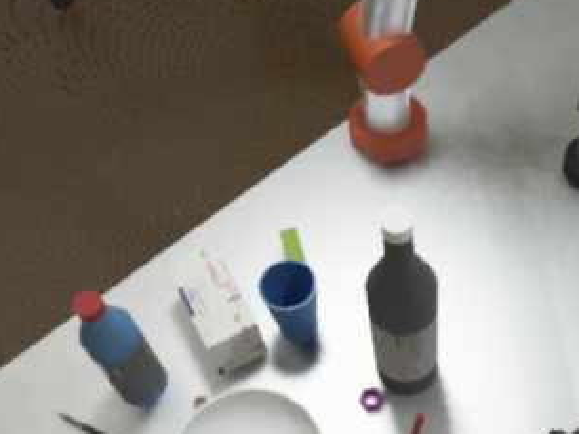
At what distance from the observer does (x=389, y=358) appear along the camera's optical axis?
0.916 m

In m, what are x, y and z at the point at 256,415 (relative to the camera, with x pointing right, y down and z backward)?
(-0.038, 0.229, -0.979)

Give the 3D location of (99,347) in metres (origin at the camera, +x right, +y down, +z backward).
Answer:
(-0.199, 0.138, -0.916)

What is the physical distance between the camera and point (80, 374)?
1066mm

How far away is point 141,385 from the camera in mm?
990

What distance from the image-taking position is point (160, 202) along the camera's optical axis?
6.927 feet

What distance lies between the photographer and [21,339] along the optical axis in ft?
6.365

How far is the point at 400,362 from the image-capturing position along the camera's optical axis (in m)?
0.914

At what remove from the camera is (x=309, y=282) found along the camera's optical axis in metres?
1.012

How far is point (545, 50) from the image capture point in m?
1.271

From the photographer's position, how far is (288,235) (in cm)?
110.4
